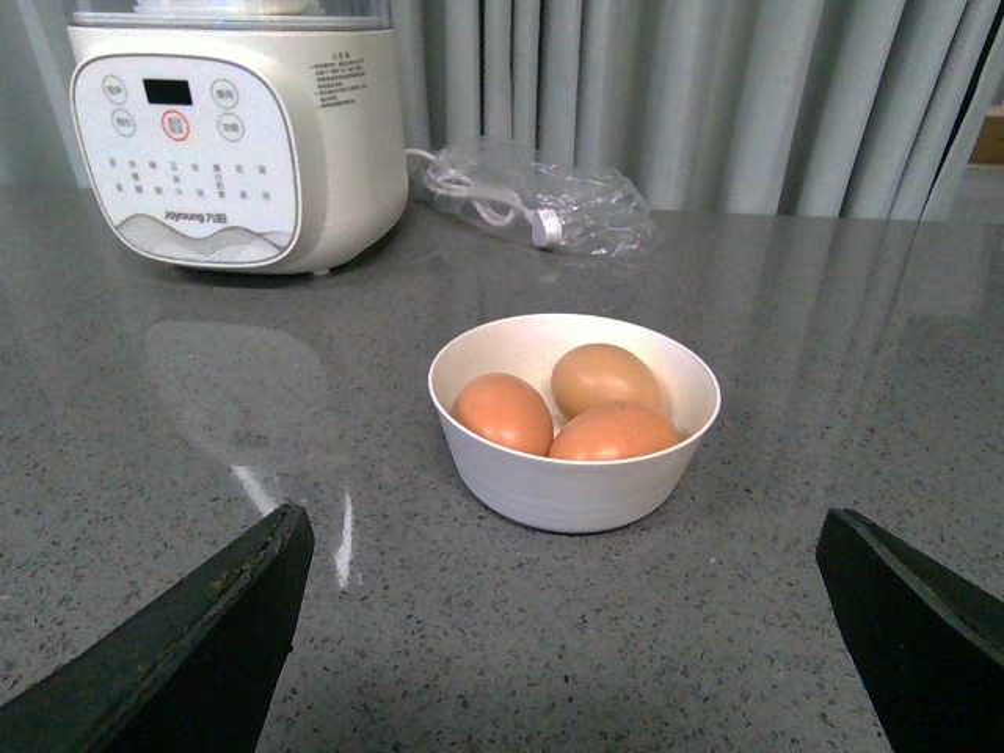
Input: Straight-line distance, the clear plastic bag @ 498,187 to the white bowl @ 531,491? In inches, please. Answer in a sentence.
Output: The direct distance between the clear plastic bag @ 498,187 and the white bowl @ 531,491 works out to 17.4in.
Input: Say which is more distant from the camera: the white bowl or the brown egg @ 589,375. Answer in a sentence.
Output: Between the white bowl and the brown egg @ 589,375, the greater distance from the camera belongs to the brown egg.
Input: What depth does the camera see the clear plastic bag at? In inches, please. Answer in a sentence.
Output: From the viewpoint of this photo, the clear plastic bag is 23.8in away.
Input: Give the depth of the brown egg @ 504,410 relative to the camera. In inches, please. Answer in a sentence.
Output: The range from the camera to the brown egg @ 504,410 is 9.8in.
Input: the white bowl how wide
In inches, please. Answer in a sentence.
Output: The width across the white bowl works out to 4.0in.
